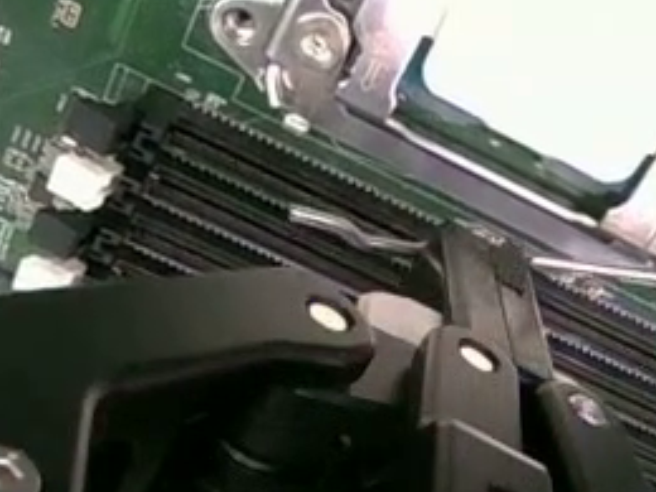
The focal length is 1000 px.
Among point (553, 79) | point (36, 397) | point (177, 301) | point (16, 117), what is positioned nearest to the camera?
point (36, 397)

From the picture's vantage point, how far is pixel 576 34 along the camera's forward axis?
0.15 metres

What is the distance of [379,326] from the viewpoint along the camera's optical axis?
0.13 m

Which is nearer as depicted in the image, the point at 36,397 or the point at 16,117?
the point at 36,397

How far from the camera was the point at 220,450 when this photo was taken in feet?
0.35

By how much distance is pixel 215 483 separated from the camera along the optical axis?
107 millimetres

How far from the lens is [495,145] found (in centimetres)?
16.6

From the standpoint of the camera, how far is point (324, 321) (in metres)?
0.11

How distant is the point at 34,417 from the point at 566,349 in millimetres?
125

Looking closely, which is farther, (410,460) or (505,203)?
(505,203)

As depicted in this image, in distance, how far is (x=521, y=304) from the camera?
0.472 ft

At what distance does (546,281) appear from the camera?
0.588 ft

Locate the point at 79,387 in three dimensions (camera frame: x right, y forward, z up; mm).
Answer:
(-21, 85, -12)

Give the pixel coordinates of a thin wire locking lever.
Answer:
(349, 228)

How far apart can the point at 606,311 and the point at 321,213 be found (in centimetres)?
5.5

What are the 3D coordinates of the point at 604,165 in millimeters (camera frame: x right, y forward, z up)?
(45, 161, 13)

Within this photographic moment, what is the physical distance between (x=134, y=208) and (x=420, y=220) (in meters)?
0.05

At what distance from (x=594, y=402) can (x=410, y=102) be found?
0.197ft
